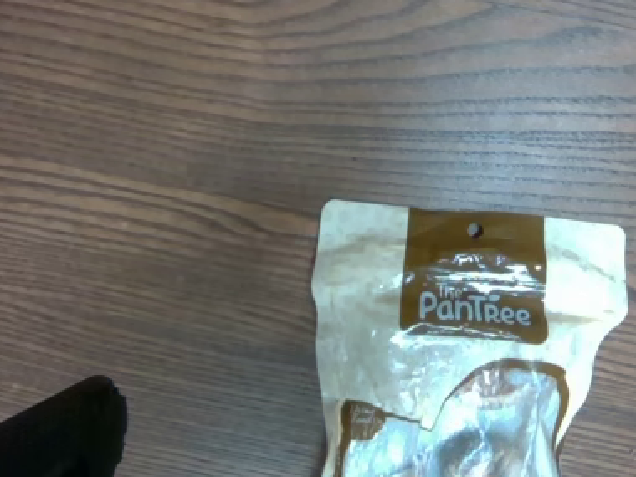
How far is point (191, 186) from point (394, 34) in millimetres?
127

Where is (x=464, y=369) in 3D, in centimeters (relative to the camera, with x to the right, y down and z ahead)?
(6.9, 6.1, 25.0)

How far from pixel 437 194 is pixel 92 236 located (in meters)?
0.177

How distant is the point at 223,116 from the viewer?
11.06 inches

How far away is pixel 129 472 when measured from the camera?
308mm

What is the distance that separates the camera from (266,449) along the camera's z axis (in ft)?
0.973

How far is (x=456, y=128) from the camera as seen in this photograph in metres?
0.265

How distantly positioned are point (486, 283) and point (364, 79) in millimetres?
118

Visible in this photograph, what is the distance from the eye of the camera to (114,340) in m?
0.301

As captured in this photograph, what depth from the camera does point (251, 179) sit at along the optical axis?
28.2 centimetres

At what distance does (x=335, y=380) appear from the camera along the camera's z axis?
285 mm

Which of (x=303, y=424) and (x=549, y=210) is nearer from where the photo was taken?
(x=549, y=210)

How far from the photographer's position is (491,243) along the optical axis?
0.261 meters

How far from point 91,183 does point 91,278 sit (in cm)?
4.9

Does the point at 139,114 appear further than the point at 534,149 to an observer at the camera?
Yes

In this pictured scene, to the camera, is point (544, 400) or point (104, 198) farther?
point (104, 198)

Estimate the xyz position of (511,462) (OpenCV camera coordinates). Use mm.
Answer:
(95, 110, 259)

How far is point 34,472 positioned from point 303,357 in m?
0.212

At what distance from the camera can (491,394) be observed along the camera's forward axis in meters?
0.251

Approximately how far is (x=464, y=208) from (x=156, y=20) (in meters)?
0.180

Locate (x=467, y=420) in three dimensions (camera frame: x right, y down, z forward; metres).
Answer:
(0.072, 0.088, 0.257)
